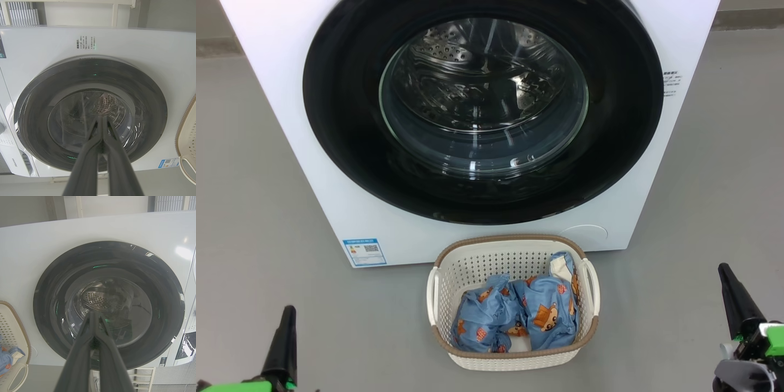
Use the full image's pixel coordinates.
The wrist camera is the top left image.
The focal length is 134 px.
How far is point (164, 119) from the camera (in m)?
0.427
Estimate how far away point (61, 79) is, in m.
0.321
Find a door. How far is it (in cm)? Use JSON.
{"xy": [39, 90], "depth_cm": 33.1}
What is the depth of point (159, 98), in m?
0.378
